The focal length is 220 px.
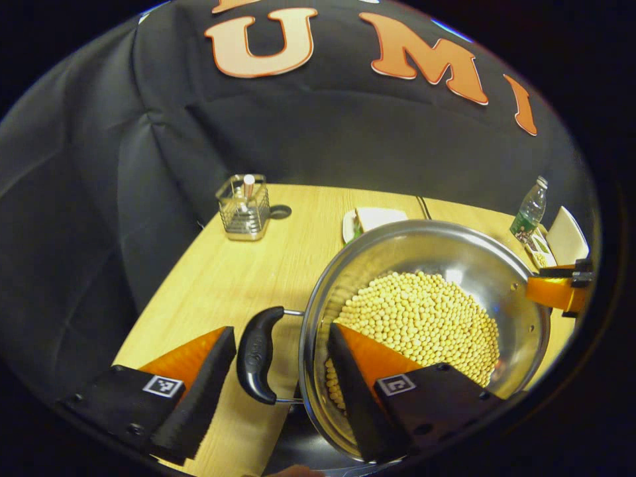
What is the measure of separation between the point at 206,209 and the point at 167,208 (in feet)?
0.458

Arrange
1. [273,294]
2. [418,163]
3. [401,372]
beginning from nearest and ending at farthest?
1. [401,372]
2. [273,294]
3. [418,163]

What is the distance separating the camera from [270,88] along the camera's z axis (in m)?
0.367

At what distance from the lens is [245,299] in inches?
12.26

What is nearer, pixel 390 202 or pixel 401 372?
pixel 401 372

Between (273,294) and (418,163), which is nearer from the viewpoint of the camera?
(273,294)

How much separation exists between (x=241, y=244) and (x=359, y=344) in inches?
14.09

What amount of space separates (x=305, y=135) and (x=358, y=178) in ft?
0.631

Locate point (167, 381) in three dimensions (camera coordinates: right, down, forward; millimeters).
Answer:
(-56, 66, 49)

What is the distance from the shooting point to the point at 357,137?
467 mm

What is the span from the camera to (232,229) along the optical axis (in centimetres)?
38.9

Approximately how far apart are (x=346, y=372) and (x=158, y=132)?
71.1 centimetres

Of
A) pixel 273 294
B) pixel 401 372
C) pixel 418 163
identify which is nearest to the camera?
pixel 401 372

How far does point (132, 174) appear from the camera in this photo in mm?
395

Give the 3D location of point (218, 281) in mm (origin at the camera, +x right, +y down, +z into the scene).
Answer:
(-174, 89, 339)

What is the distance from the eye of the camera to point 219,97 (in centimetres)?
37.7

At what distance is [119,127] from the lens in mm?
295

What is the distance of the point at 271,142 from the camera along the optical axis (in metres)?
0.494

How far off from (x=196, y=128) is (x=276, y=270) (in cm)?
49.6

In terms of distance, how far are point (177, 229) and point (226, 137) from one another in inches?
15.60

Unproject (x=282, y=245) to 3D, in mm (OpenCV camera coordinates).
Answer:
(-69, 15, 409)

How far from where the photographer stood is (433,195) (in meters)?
0.562
